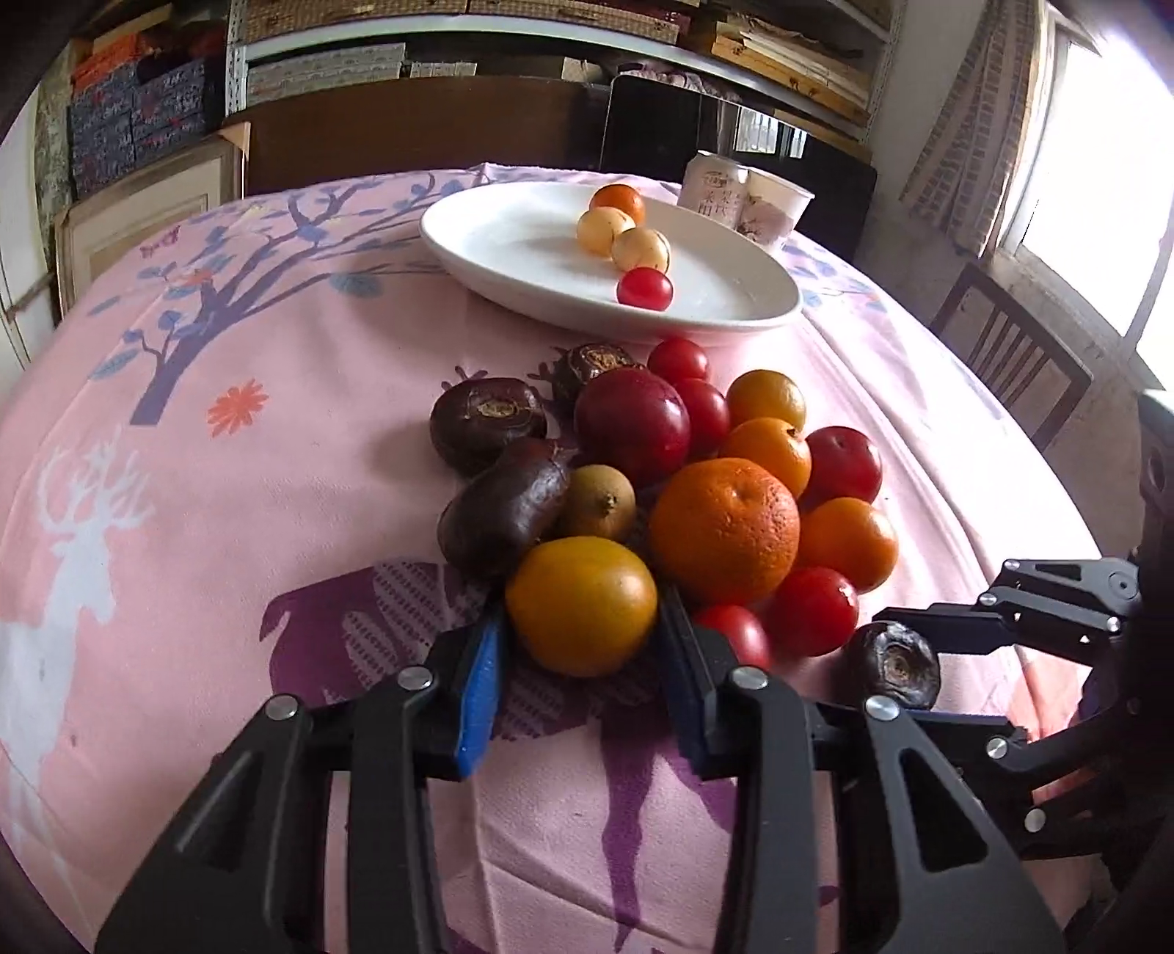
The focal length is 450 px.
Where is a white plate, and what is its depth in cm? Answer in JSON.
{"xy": [515, 241], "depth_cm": 28.9}
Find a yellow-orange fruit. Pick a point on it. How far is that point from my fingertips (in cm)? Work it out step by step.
Where the fingertips would meet: pixel (579, 601), depth ≈ 13.1 cm
Yellow-orange fruit: pixel (582, 605), depth ≈ 9.8 cm
Ahead = object depth - fingertip depth = 9.8 - 13.1 = -3.3 cm
Right of the fingertips ≈ 0.1 cm
Down from the fingertips ≈ -0.8 cm
Straight-line distance = √(ahead² + right² + down²) = √((-3.3)² + 0.1² + (-0.8)²) = 3.4 cm
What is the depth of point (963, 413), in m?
0.269
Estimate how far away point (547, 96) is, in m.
0.781
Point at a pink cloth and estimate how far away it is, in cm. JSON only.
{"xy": [294, 478], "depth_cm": 14.2}
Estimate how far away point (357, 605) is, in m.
0.120
